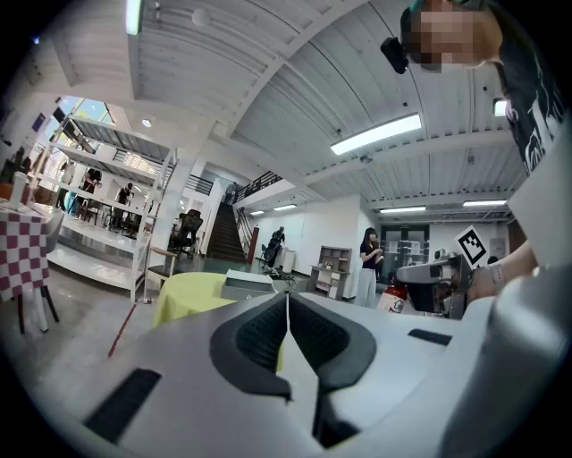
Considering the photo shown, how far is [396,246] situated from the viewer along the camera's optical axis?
415.8 centimetres

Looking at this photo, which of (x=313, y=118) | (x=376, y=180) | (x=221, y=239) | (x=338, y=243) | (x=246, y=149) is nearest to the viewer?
(x=313, y=118)

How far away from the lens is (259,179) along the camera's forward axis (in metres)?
5.845

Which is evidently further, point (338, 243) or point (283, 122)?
point (338, 243)

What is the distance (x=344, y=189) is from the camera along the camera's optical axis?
3.428m

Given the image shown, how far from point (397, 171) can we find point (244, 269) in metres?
4.128

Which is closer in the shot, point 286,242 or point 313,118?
point 313,118

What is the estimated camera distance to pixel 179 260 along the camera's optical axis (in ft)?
7.431

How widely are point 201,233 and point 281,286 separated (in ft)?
9.741

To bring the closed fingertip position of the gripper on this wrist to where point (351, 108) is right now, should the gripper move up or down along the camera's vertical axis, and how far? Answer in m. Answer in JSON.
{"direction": "up", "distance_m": 1.640}

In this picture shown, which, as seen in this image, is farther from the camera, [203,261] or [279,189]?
[279,189]

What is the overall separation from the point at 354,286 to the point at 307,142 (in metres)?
3.473

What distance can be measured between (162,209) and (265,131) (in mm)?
2061

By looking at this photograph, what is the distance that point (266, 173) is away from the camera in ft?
17.519

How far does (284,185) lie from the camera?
3.779m

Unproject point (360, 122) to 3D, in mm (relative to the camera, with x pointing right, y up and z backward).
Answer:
(1062, 1519, -1508)

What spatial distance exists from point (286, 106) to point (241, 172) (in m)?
6.856

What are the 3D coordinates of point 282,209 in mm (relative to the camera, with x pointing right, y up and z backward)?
(-153, 771, -5487)

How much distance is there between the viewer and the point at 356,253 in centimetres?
317.7

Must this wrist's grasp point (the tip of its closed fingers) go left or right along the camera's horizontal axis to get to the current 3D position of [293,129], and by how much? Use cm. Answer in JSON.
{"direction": "right", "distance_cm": 10.7}

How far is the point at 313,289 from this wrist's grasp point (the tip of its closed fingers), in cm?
374.7

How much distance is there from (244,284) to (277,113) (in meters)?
2.259

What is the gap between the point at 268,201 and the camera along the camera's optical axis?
4878 mm

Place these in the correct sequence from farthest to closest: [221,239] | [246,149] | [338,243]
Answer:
[221,239]
[338,243]
[246,149]

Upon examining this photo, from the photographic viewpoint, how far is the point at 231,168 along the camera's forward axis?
7.242 metres

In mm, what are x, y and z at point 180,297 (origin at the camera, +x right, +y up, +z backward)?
(-414, -271, -417)

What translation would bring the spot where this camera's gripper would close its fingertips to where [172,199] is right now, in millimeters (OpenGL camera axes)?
(-1616, 460, -1455)
